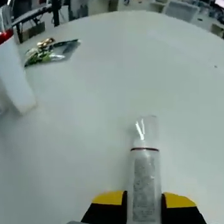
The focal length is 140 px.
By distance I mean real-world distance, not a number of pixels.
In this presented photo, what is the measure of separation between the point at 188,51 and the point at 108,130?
13.01 inches

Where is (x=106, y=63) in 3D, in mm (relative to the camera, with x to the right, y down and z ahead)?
(-14, -96, 258)

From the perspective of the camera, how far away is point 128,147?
14.7 centimetres

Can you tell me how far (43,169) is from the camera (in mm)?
134

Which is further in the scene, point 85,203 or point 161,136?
point 161,136

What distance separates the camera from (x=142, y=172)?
101mm

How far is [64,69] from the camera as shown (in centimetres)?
25.5

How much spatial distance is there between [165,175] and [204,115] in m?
0.114

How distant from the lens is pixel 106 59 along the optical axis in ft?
0.876

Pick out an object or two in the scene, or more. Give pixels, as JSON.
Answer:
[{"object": "clear bottle", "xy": [144, 185]}]

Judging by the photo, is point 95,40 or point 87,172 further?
point 95,40

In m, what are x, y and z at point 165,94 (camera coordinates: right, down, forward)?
(0.081, -0.028, 0.197)

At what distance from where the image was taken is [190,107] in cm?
18.0

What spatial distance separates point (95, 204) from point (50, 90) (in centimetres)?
19.6

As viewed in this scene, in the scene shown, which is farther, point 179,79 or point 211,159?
point 179,79

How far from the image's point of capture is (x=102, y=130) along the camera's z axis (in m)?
0.162

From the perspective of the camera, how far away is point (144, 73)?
233mm
